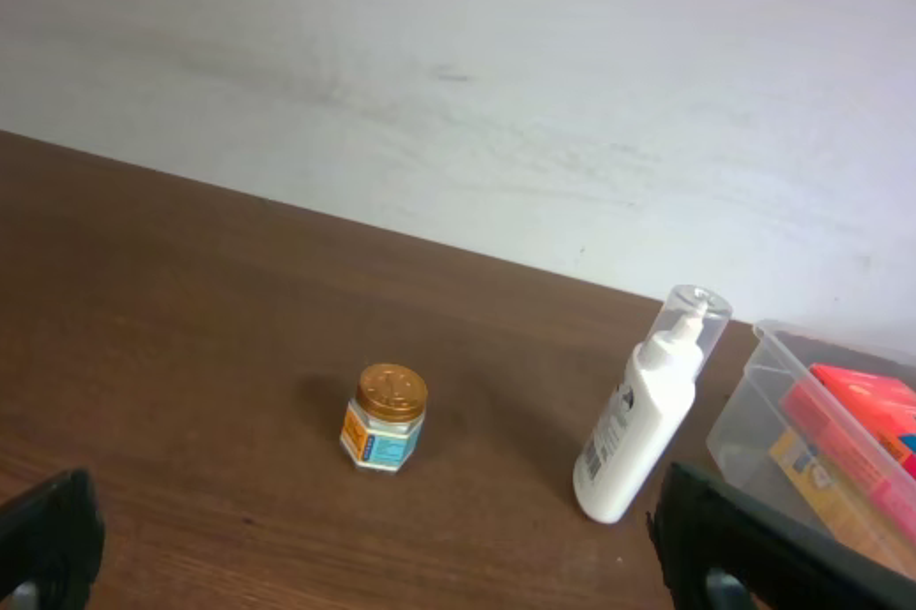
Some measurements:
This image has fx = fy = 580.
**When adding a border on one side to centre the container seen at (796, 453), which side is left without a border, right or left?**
Left.

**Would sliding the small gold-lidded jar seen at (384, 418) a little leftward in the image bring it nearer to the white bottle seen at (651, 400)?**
No.

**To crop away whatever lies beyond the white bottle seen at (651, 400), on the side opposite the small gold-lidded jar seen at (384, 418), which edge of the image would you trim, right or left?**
Right.

